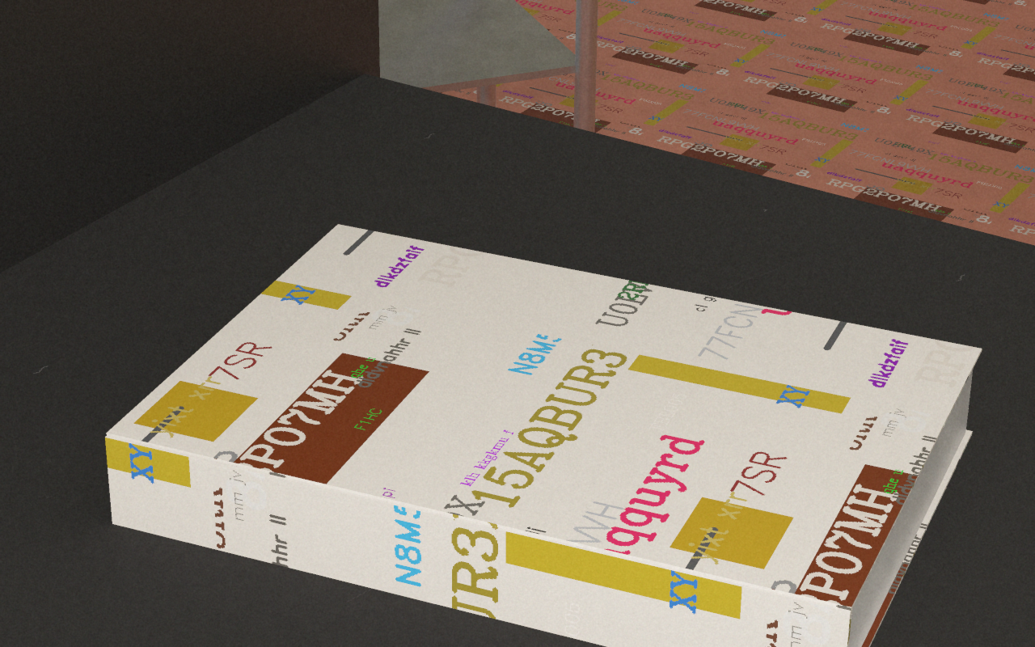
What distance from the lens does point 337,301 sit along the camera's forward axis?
0.831 meters

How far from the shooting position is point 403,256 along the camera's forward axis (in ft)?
2.829

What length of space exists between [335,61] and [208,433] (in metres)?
0.363

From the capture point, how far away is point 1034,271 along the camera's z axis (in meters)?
0.931

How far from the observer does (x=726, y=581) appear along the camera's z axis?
684 millimetres

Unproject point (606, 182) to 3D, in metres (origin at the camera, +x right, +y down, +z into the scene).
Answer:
(0.037, -0.059, 1.000)

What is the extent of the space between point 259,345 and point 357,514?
3.95 inches

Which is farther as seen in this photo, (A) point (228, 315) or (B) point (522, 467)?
(A) point (228, 315)

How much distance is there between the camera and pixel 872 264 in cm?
93.4

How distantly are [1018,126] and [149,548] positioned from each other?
2.350 meters

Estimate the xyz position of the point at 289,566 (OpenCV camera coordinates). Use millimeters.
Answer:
(-71, 76, 745)

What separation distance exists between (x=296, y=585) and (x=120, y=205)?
286 millimetres

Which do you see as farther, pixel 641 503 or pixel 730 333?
pixel 730 333

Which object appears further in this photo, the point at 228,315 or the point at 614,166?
the point at 614,166

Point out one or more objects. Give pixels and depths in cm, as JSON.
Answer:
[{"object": "book", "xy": [555, 447], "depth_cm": 74.6}]

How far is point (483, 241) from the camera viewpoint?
3.116 ft

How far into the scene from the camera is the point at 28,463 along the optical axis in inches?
31.44

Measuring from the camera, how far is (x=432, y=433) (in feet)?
2.469
